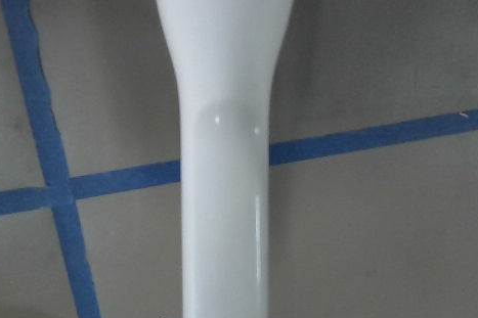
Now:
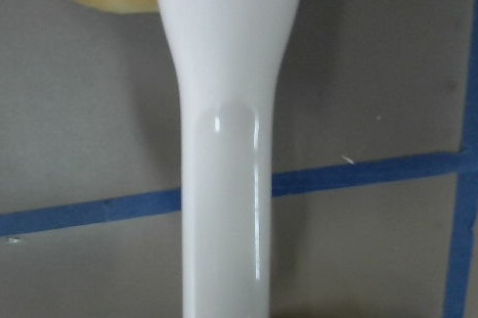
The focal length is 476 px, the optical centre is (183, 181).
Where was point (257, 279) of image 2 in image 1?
moved
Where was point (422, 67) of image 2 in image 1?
out of view
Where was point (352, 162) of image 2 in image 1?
out of view
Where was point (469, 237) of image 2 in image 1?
[86, 266]
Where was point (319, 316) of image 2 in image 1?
out of view
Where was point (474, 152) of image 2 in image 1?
[63, 187]
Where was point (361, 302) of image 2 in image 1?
out of view
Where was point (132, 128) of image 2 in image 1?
out of view
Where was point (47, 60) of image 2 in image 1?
out of view
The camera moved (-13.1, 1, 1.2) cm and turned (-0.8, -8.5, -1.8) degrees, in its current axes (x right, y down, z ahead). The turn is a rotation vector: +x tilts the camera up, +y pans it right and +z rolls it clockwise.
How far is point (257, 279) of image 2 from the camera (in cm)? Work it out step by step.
Same point in image 1: it moved, so can't triangulate
Depth by eye ≈ 12.6 cm
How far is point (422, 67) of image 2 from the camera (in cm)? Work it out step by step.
Same point in image 1: out of view, so can't triangulate
Depth by eye ≈ 16.8 cm
